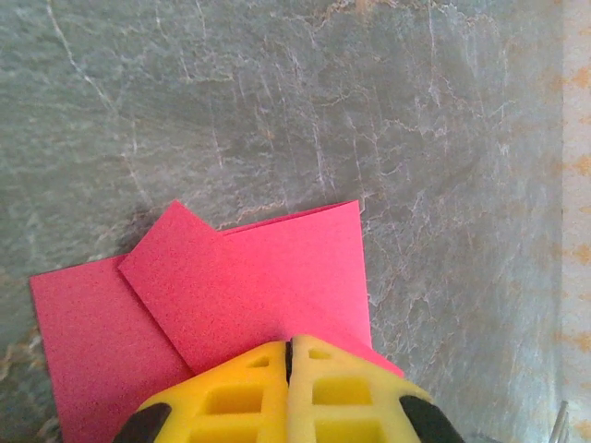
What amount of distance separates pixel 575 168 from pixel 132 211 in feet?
2.290

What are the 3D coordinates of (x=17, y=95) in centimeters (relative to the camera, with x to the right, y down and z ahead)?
(-4.3, -2.0, 5.7)

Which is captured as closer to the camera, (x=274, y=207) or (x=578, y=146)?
(x=274, y=207)

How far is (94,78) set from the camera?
65 millimetres

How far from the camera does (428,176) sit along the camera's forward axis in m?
0.173

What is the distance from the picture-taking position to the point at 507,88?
11.32 inches

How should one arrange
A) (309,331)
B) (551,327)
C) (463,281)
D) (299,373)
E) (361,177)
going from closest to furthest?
(299,373) < (309,331) < (361,177) < (463,281) < (551,327)

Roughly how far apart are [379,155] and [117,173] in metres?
0.099

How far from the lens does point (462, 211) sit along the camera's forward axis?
0.209m

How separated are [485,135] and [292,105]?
0.193 meters

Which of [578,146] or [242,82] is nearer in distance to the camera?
[242,82]

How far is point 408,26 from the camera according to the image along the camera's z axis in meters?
0.157

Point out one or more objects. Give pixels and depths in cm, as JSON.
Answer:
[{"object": "sheet", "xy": [259, 276], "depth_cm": 8.3}, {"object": "table", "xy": [278, 91], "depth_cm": 9.9}]

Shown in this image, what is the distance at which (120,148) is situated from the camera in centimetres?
6.8

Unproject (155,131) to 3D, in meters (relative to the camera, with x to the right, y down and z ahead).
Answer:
(-0.027, -0.018, 0.073)

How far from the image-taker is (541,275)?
409mm

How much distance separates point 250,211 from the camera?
9.2 centimetres
